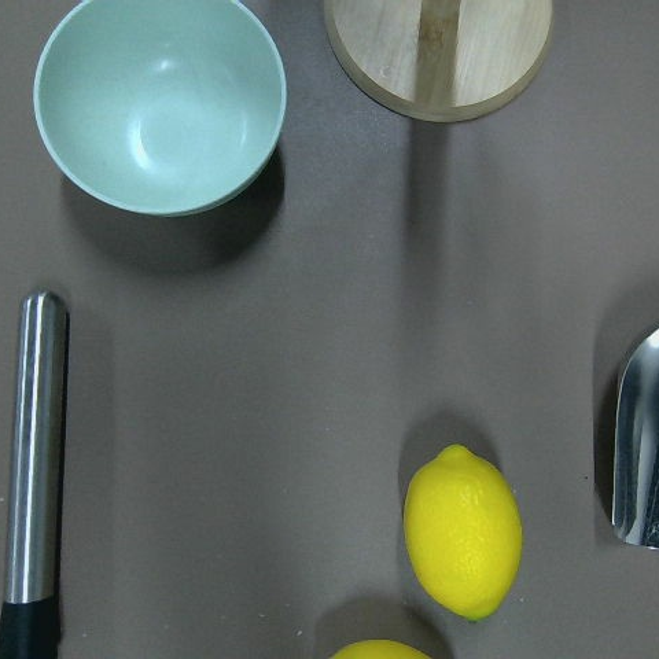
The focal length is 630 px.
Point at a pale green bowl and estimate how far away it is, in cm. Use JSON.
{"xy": [161, 95], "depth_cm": 39.1}
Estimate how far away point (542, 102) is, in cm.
41.7
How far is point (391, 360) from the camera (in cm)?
39.3
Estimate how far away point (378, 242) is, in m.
0.40
